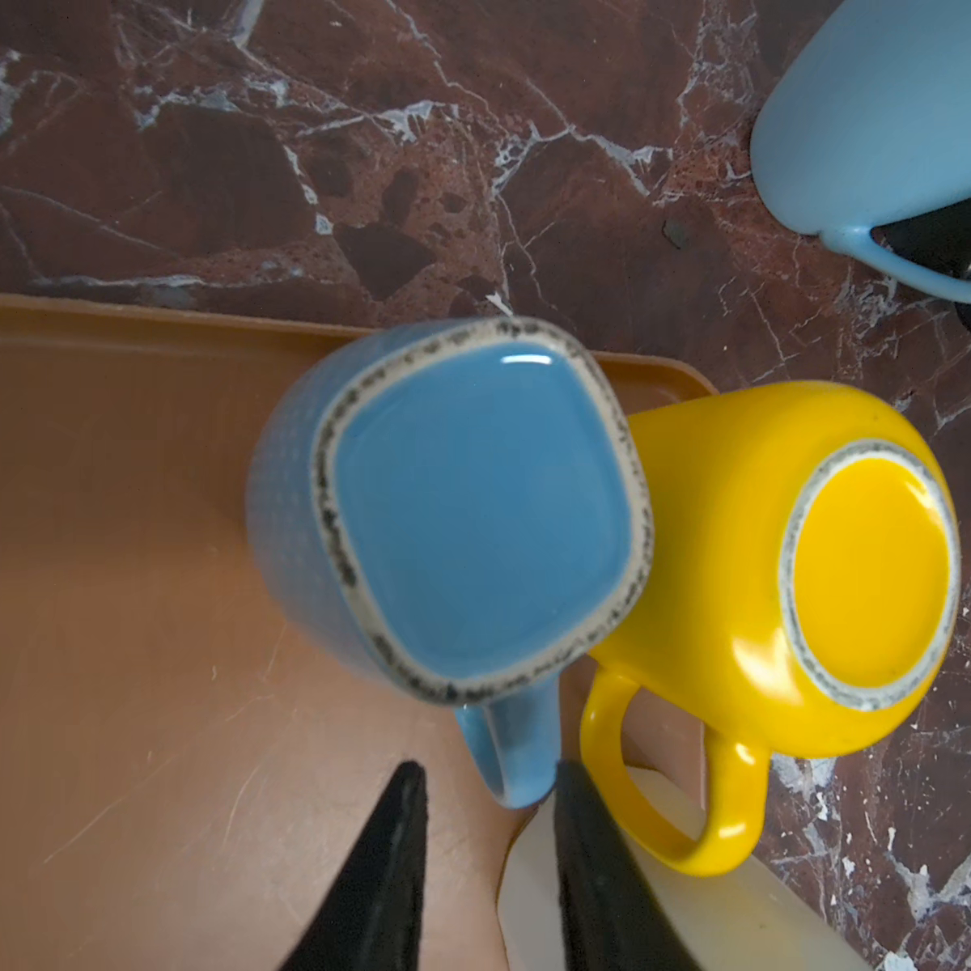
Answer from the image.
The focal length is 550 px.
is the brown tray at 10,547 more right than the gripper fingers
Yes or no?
no
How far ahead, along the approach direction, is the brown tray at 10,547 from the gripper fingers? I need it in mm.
About 63 mm along the axis.
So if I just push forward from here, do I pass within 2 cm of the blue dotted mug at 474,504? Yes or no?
no
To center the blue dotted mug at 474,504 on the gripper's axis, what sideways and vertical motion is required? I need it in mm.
The gripper should go 2 mm left and 49 mm up.
